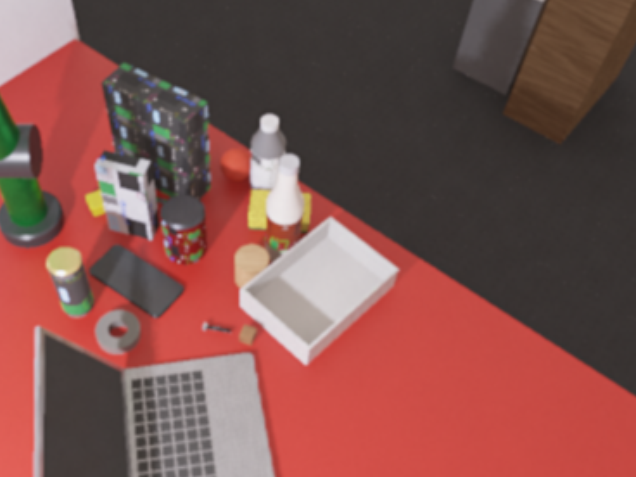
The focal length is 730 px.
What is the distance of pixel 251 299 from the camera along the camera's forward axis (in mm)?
1172

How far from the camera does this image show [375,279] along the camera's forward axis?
50.25 inches

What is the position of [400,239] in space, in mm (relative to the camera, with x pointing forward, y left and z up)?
(2157, -235, -4)

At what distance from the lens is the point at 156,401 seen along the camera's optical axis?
109.0 cm

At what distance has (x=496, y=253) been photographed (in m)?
2.159

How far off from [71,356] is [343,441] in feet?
1.380

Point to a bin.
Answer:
(317, 289)

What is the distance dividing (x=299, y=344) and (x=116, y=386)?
0.947 ft

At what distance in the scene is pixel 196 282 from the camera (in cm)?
124.0

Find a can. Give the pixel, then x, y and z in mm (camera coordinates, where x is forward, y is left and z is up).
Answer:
(184, 228), at (1175, 220, 15)

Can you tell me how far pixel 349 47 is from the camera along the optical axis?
2.659 meters

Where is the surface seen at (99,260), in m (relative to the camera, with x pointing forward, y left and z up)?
(1.239, 0.381, -0.037)

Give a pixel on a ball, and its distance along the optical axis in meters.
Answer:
(235,165), 1.340 meters

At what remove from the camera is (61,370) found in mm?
973

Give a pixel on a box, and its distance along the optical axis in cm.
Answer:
(128,194), 119.3 cm

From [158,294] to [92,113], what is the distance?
472mm

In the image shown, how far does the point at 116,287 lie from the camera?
1.209m
